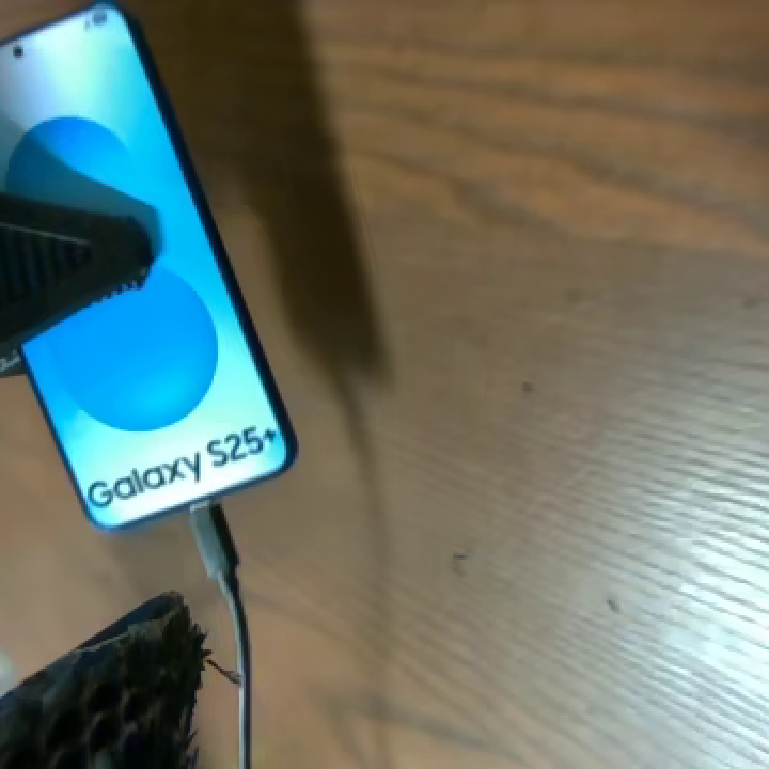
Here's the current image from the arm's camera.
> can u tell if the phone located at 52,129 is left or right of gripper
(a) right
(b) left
(b)
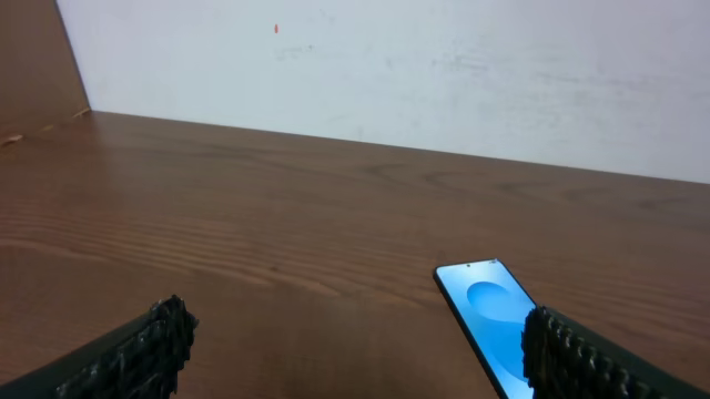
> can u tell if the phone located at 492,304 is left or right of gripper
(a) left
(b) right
(b)
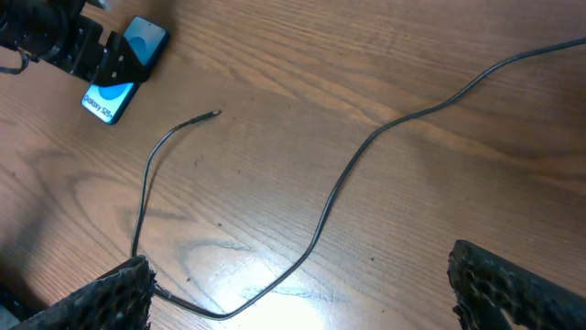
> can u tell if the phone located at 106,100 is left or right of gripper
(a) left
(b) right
(a)
